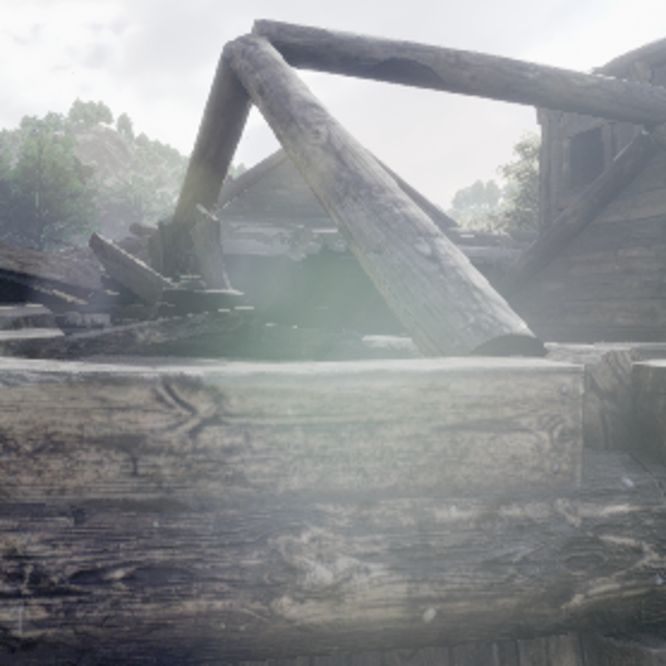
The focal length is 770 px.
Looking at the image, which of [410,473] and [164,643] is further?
[410,473]

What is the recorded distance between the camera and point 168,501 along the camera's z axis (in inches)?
90.3

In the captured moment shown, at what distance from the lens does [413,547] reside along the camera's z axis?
2.52m

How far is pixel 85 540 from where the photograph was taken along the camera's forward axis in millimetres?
2164

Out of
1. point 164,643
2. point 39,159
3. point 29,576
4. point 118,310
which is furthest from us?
point 39,159

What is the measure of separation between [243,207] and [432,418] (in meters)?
19.6

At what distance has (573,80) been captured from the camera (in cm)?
834

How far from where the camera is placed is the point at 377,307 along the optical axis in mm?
11669

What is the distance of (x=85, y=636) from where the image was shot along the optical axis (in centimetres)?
215

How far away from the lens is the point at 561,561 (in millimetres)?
2710

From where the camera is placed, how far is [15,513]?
2.13m

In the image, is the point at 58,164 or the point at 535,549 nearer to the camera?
the point at 535,549

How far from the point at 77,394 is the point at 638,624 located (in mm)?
1984

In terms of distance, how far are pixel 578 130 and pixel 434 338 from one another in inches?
447

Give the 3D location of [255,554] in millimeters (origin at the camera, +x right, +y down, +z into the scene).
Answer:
(-245, 624, 2326)

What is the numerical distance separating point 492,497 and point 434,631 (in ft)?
1.48

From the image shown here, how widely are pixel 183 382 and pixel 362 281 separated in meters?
8.70

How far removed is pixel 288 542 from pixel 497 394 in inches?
34.5

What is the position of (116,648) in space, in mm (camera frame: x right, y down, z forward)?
(-615, 856, 2196)

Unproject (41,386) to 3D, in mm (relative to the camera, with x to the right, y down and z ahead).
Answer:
(-855, 156, 2174)

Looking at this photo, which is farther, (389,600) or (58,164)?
(58,164)

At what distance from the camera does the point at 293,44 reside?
740cm

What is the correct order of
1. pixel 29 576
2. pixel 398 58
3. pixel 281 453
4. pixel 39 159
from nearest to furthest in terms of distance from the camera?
pixel 29 576 → pixel 281 453 → pixel 398 58 → pixel 39 159
